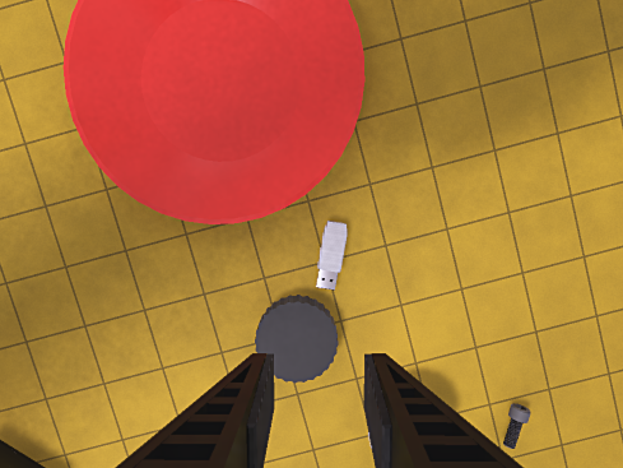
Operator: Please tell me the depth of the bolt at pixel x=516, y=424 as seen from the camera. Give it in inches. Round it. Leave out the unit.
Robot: 12
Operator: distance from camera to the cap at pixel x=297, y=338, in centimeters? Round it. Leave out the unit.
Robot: 30
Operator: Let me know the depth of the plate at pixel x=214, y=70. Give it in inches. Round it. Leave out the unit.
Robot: 12
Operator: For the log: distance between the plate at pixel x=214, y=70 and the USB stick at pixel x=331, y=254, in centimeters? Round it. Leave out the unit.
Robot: 13
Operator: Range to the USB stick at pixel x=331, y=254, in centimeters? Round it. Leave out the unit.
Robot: 30
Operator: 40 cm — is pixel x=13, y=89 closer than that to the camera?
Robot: Yes
